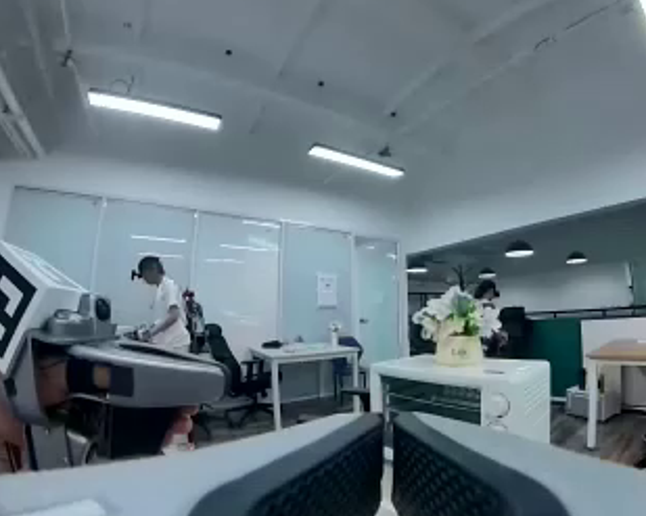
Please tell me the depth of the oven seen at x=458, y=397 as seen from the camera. Approx. 0.666 m
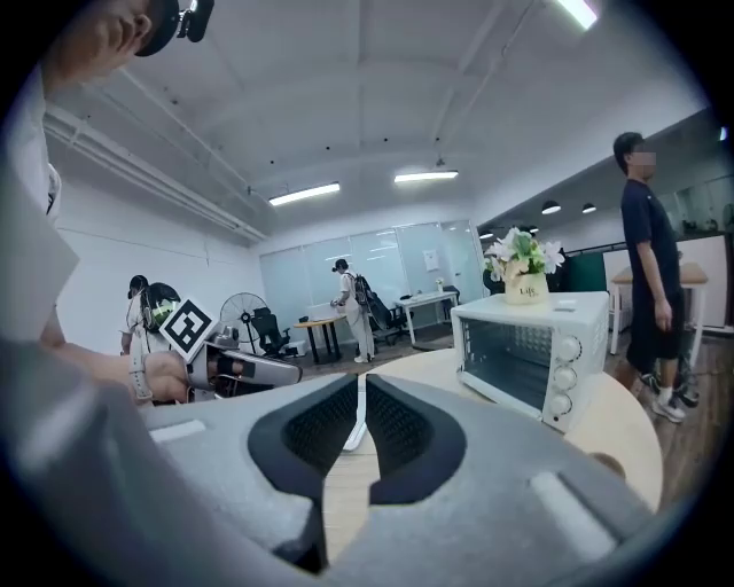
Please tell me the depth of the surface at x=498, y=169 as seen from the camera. Approx. 2.601 m
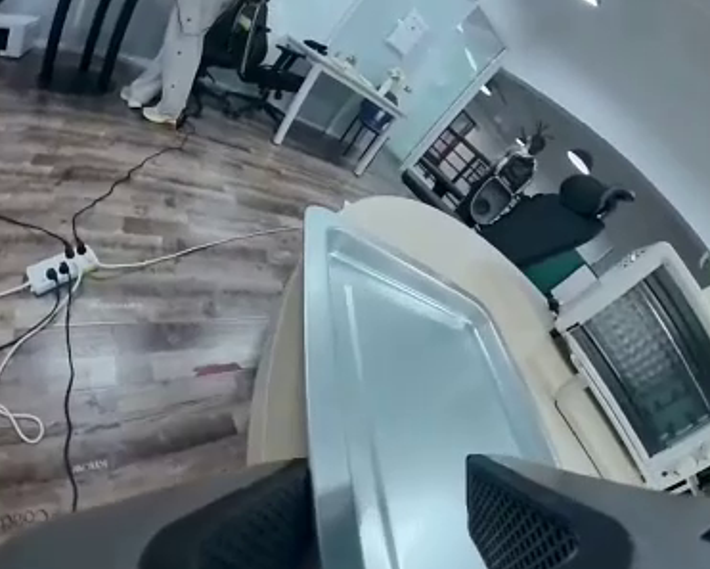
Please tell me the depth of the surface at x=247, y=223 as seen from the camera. Approx. 1.428 m
